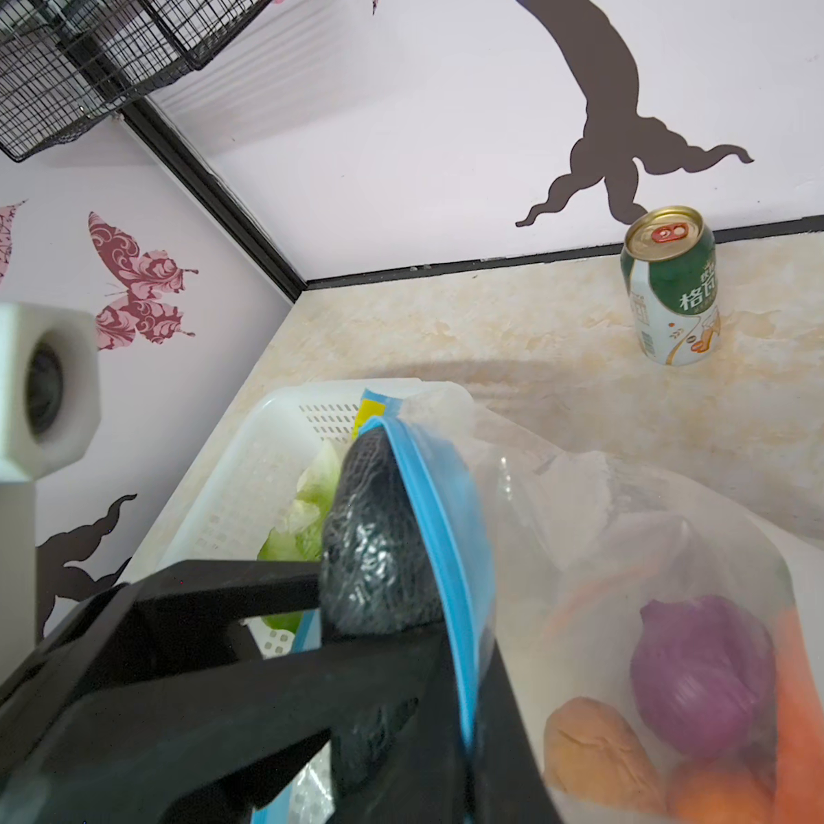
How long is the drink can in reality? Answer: 11.7 cm
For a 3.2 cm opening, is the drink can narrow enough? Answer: no
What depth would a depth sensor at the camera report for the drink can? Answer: 32.1 cm
